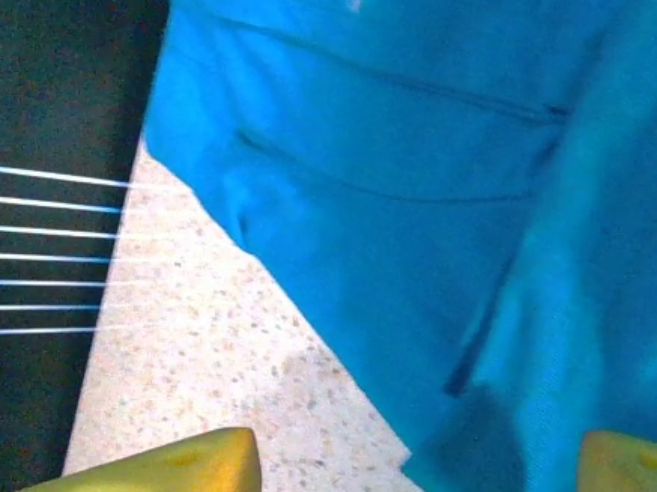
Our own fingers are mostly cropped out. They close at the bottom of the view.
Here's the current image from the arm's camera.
The side offset from the fingertips to the teal-blue cloth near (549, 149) works out to 0.030 m to the right.
Measured in the wrist cam image, the teal-blue cloth's vertical distance from the end effector's aim line is 0.033 m up.
To be level with the teal-blue cloth, the gripper must still advance 0.063 m.
